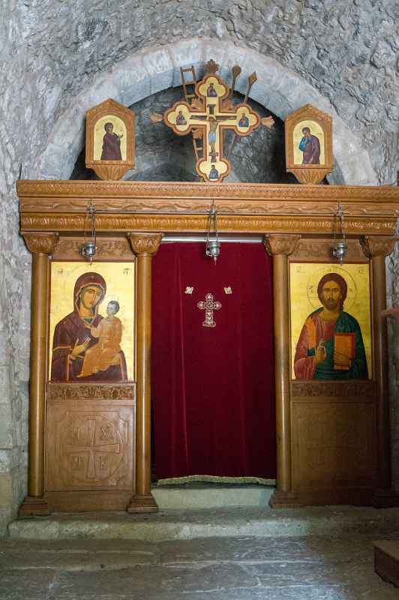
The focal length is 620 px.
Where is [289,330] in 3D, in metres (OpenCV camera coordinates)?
(0.71, 0.24, 4.86)

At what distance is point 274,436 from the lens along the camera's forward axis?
4.84 metres

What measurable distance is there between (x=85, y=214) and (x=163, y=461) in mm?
2008

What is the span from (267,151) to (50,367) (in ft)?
10.5

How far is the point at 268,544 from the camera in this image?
4.10m

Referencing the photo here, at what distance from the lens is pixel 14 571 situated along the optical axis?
356 cm

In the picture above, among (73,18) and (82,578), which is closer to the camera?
(82,578)

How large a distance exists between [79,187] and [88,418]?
1.75m

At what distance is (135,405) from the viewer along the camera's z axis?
15.5ft

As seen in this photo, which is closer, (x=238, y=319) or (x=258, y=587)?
(x=258, y=587)

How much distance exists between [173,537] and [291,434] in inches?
46.9

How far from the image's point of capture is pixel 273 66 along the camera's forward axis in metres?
5.43

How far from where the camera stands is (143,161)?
23.7 feet

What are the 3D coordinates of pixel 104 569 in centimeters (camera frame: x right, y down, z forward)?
(-56, 158, 362)

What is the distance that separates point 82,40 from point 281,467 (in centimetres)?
360

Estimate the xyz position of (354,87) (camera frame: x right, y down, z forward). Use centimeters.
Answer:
(127, -174, 506)

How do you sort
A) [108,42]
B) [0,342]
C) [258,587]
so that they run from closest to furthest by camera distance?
[258,587], [0,342], [108,42]

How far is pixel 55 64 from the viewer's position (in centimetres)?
462

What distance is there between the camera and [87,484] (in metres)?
4.64

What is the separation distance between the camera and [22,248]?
4.70 meters

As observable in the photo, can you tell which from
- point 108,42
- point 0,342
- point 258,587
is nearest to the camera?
point 258,587

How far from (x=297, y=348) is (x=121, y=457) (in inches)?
62.9
